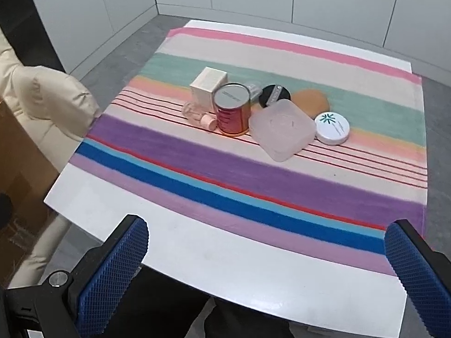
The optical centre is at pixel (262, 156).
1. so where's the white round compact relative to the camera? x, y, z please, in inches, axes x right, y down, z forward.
(4.1, -0.5, 16.7)
